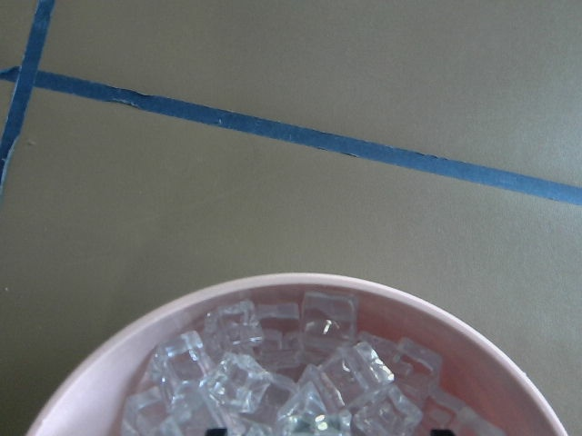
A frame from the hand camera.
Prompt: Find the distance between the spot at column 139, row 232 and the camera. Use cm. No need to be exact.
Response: Roughly 24 centimeters.

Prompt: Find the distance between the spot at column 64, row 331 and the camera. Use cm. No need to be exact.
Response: Roughly 24 centimeters.

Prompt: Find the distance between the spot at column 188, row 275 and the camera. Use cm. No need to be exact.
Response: Roughly 24 centimeters.

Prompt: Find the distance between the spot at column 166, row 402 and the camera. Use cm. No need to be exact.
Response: Roughly 18 centimeters.

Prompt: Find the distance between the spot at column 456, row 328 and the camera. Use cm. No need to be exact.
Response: Roughly 14 centimeters.

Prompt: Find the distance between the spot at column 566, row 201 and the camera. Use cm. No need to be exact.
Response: Roughly 24 centimeters.

